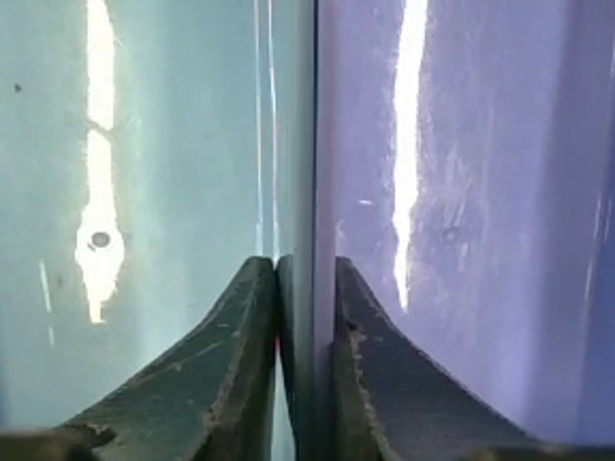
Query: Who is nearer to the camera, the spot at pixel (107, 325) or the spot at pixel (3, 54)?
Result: The spot at pixel (3, 54).
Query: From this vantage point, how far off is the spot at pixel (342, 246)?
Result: 7.3 inches.
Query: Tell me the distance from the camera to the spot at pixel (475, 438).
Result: 3.0 inches.
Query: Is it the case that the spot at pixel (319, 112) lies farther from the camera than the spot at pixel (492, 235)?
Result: No.
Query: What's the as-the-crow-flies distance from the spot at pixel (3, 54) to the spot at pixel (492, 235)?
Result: 4.3 inches.
